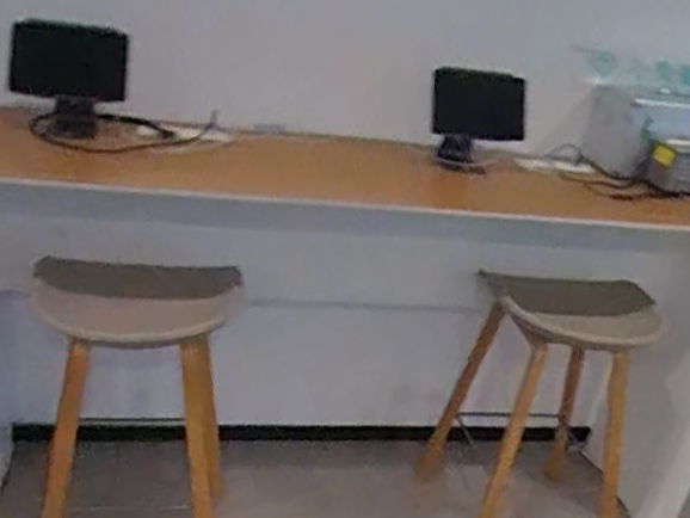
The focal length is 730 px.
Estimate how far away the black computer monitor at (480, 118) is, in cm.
181.5
